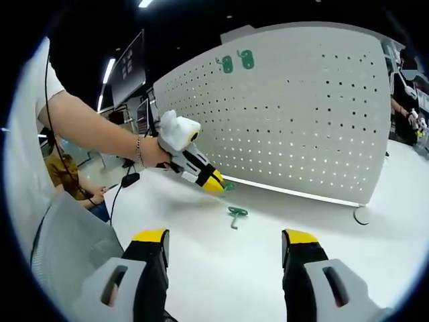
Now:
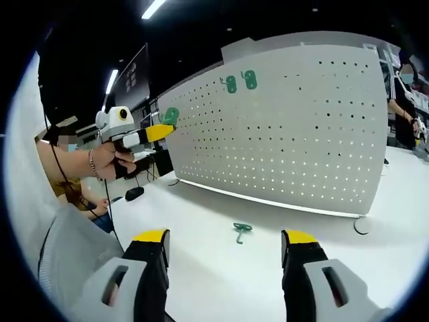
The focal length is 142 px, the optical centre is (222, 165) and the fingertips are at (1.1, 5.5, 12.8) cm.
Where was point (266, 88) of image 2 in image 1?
[263, 68]
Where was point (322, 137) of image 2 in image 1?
[322, 120]
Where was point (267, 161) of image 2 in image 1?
[264, 143]
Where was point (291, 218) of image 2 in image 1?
[288, 203]
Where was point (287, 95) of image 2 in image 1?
[285, 75]
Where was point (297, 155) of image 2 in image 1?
[296, 138]
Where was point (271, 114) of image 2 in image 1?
[268, 94]
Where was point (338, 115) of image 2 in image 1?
[339, 97]
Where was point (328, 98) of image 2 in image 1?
[328, 79]
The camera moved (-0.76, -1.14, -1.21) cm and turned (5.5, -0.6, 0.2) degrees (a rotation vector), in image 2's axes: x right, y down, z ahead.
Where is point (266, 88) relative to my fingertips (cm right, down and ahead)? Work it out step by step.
Same point in image 1: (263, 68)
Lens distortion: too large to triangulate
Estimated depth ≈ 25.6 cm
Right of the camera ≈ 9.1 cm
Down from the camera ≈ -15.9 cm
Offset = (right, down, depth) − fingertips = (9.1, -15.9, 25.6) − (1.1, 5.5, 12.8) = (8.0, -21.4, 12.8) cm
Between the fingers? no
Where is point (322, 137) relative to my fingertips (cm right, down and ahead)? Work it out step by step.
Same point in image 1: (322, 120)
Lens distortion: too large to triangulate
Estimated depth ≈ 22.5 cm
Right of the camera ≈ 19.6 cm
Down from the camera ≈ -5.3 cm
Offset = (right, down, depth) − fingertips = (19.6, -5.3, 22.5) − (1.1, 5.5, 12.8) = (18.5, -10.8, 9.7) cm
Between the fingers? no
